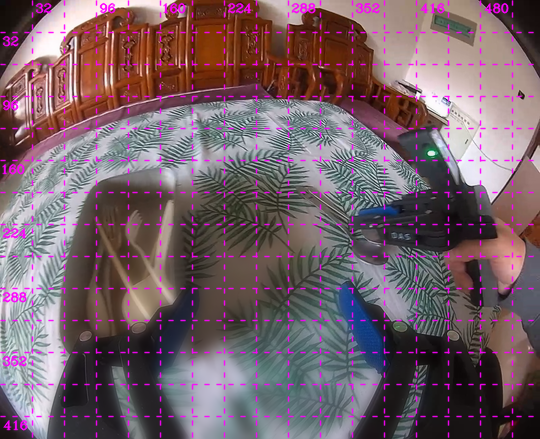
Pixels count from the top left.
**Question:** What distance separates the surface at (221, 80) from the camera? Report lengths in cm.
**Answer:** Relative to the camera, the surface at (221, 80) sits at a depth of 92.1 centimeters.

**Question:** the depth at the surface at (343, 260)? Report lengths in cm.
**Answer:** The surface at (343, 260) appears at a camera distance of 23.5 centimeters.

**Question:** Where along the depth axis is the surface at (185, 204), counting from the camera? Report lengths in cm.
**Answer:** The depth at the surface at (185, 204) is 25.4 centimeters.

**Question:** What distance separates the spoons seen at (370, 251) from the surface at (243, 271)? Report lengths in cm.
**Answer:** The spoons seen at (370, 251) and the surface at (243, 271) sit about 15.9 centimeters from each other.

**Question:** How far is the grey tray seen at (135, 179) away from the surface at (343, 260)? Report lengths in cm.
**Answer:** The distance from the grey tray seen at (135, 179) to the surface at (343, 260) is 27.3 centimeters.

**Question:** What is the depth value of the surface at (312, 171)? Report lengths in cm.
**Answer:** From where the picture was taken, the surface at (312, 171) is about 33.3 centimeters away.

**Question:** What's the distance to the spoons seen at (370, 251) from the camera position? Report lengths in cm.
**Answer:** In camera coordinates, the spoons seen at (370, 251) have a depth of 24.1 centimeters.

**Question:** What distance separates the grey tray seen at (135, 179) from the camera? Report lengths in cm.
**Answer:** The grey tray seen at (135, 179) lies at roughly 21.2 centimeters from the camera.

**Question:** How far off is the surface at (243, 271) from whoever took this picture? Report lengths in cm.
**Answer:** The z-distance from the camera to the surface at (243, 271) is 21.1 centimeters.

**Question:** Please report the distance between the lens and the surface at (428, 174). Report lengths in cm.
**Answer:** Relative to the camera, the surface at (428, 174) sits at a depth of 12.6 centimeters.

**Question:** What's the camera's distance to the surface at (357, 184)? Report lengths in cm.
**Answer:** Looking through the camera, the surface at (357, 184) is about 33.3 centimeters away.

